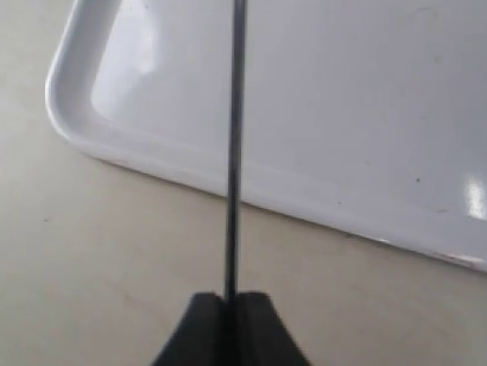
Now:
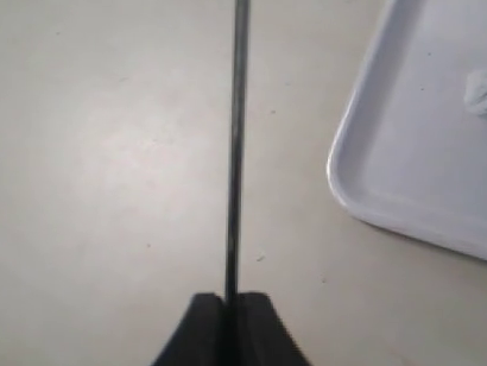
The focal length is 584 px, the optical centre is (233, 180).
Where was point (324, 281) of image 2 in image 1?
[48, 220]
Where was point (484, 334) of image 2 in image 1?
[200, 262]
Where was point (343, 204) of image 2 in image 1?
[63, 137]
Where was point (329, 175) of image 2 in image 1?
[48, 103]
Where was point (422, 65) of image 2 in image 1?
out of view
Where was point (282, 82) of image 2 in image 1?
out of view
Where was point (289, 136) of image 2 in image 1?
[4, 56]
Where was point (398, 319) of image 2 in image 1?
[122, 254]
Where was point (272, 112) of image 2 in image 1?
out of view
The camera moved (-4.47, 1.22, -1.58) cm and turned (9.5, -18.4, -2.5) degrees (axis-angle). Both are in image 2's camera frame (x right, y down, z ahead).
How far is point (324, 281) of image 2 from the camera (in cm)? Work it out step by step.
Same point in image 1: (48, 220)
Lens distortion: small
Corrected for the turn = (48, 220) rotated by (-9.5, 18.4, 2.5) degrees = (236, 312)
Disparity in x = 236 − 324 = -88 px
Pixels from centre = 236 − 233 = 3 px
Depth = (focal length × move right − pixels from centre × move ahead) / disparity = (584 × (-4.47) − 3 × (-1.58)) / (-88) = (-2610.48 − (-4.74)) / (-88) = -2605.74 / (-88) = 29.6 cm
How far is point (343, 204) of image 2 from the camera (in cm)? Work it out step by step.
Same point in image 1: (63, 137)
Lens distortion: small
Corrected for the turn = (63, 137) rotated by (-9.5, 18.4, 2.5) degrees = (255, 232)
Disparity in x = 255 − 343 = -88 px
Pixels from centre = 255 − 233 = 22 px
Depth = (focal length × move right − pixels from centre × move ahead) / disparity = (584 × (-4.47) − 22 × (-1.58)) / (-88) = (-2610.48 − (-34.76)) / (-88) = -2575.72 / (-88) = 29.3 cm
